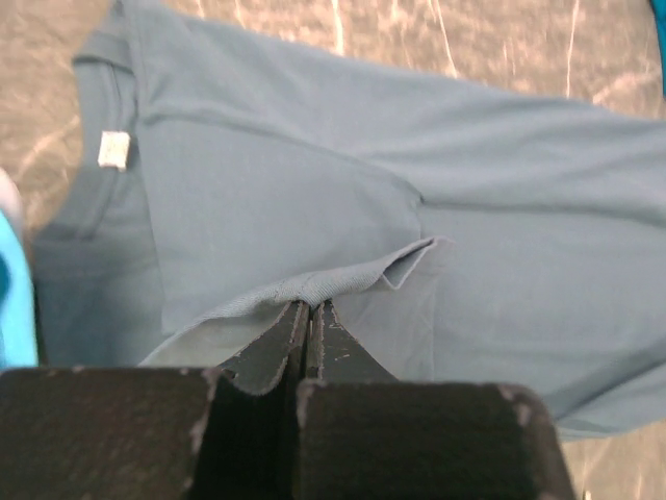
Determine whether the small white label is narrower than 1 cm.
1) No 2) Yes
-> 1) No
